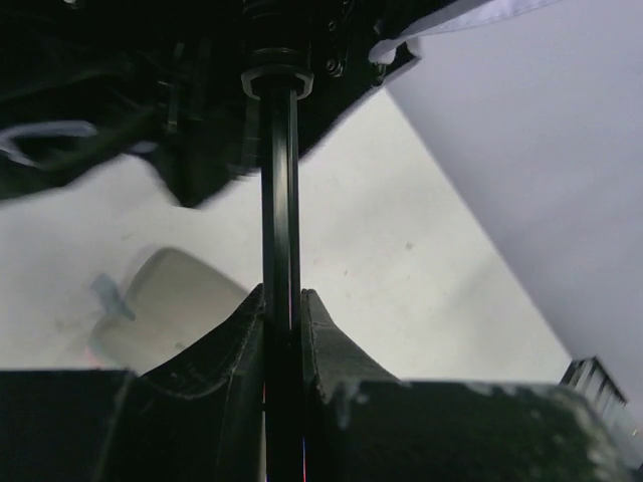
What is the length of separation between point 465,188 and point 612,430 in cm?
47.3

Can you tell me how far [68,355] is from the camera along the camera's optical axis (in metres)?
0.37

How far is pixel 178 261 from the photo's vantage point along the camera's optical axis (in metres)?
0.42

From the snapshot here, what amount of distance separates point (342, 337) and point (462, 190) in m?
0.77

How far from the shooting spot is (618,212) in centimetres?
66.2

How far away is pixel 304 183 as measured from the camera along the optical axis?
1.967ft

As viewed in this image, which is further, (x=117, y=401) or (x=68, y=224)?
(x=68, y=224)

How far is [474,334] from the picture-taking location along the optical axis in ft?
2.15

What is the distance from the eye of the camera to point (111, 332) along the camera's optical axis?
0.40 m

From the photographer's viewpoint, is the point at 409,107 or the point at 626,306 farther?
the point at 409,107

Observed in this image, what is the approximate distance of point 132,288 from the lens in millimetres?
406

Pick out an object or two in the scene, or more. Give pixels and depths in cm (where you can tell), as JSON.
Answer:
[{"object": "shaft", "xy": [279, 191], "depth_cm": 12.0}, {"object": "canopy", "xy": [70, 121]}]

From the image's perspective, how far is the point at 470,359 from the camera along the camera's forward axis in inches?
24.75

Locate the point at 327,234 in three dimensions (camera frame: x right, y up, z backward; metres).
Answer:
(0.007, 0.009, -0.583)

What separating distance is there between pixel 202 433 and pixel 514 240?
81.7cm

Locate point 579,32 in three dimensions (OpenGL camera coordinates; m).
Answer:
(0.354, 0.287, -0.611)

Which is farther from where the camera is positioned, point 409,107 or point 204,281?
point 409,107

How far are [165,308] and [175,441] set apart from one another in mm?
409
